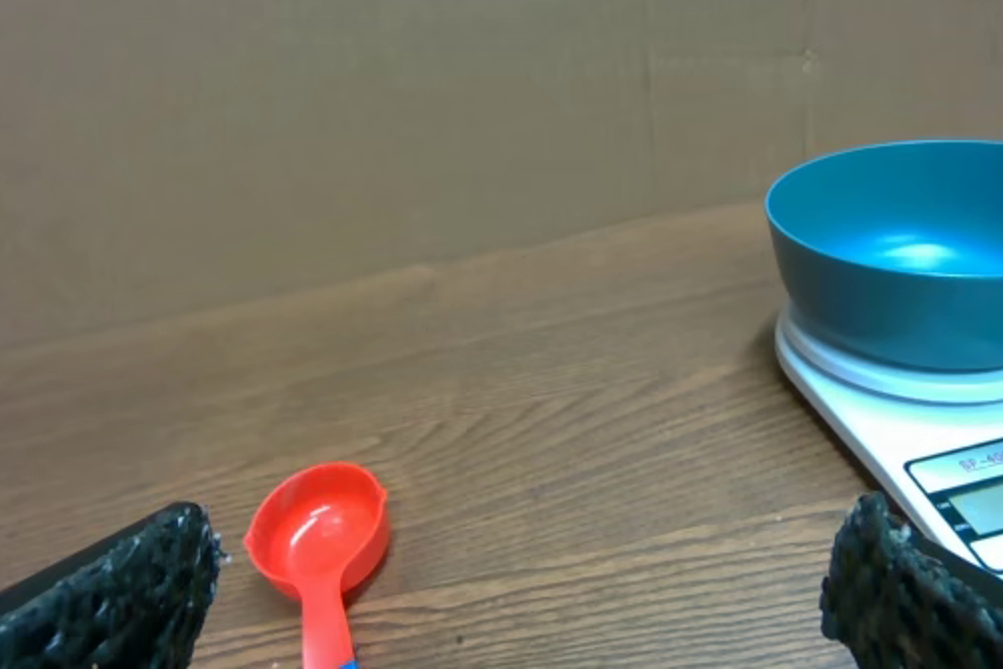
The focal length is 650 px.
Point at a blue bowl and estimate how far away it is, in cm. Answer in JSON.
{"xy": [963, 245], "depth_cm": 37.9}
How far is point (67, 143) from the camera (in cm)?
53.5
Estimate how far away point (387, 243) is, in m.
0.605
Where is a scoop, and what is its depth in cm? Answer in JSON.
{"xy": [315, 539], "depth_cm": 31.3}
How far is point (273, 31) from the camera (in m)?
0.515
